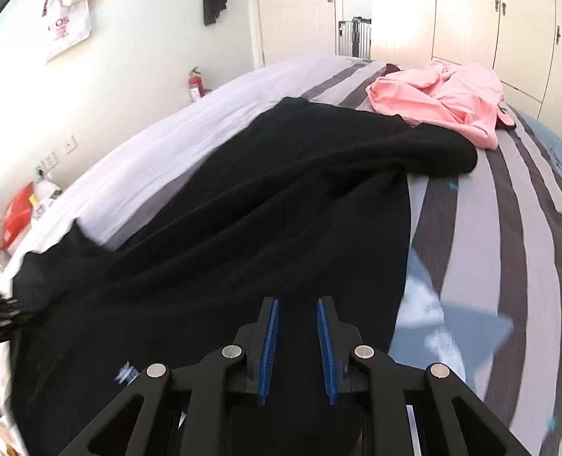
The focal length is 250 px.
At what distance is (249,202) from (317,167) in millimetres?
74

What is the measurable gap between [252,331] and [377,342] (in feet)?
0.28

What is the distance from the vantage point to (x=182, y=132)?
367 millimetres

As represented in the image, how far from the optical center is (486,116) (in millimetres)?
327

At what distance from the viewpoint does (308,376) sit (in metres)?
0.12

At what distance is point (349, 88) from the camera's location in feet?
1.60

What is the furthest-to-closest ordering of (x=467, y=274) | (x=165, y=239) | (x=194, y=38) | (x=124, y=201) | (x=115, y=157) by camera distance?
(x=194, y=38) > (x=115, y=157) > (x=124, y=201) > (x=165, y=239) > (x=467, y=274)

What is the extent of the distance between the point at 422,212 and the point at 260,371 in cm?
20.5

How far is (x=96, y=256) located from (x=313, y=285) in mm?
219

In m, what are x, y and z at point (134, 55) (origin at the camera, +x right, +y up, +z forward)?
(-1.106, 1.286, 1.283)

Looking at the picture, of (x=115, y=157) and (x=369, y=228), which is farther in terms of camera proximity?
(x=115, y=157)

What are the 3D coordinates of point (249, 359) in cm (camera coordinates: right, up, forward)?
(-1.1, -4.3, 7.4)

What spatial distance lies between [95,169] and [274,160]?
0.32 meters

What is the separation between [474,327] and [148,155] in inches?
16.90

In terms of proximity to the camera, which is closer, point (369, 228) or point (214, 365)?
point (214, 365)

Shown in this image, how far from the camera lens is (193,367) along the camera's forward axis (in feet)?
0.24

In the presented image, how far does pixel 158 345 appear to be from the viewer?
143mm

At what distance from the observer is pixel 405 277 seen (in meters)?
0.16

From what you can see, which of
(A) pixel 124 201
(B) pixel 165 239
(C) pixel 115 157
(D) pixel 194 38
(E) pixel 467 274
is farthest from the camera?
(D) pixel 194 38

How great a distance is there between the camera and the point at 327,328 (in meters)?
0.09

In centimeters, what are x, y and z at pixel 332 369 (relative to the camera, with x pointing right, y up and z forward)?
(1.6, -4.5, 6.9)

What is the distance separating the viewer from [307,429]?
10.0 centimetres
